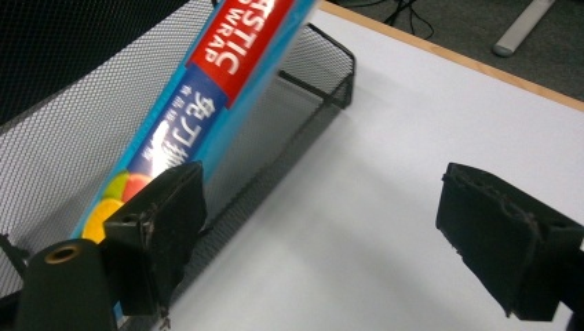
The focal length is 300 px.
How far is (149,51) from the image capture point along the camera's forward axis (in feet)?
1.187

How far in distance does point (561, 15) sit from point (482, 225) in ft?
5.484

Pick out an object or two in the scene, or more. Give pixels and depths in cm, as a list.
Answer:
- box (207,104): 17.9 cm

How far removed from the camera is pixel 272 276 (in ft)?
0.778

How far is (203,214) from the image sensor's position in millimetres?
88

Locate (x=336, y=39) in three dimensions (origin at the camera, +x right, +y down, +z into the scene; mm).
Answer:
(55, -152, 361)

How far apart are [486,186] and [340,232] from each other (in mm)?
181

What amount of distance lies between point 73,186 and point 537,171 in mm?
433

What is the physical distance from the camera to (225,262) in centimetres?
24.6

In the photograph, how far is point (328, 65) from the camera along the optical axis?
0.268 m

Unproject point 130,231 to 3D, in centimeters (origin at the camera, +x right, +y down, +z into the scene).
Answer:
(-3.3, 1.4, 6.2)

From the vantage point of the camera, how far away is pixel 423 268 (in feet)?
0.756

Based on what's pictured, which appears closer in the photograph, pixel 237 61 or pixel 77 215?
pixel 237 61

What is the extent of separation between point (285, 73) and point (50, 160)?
265 mm

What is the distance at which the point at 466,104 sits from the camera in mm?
299

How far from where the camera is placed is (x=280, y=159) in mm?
239

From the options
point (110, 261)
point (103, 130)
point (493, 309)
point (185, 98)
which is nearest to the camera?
point (110, 261)

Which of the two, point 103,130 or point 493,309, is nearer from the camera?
point 493,309
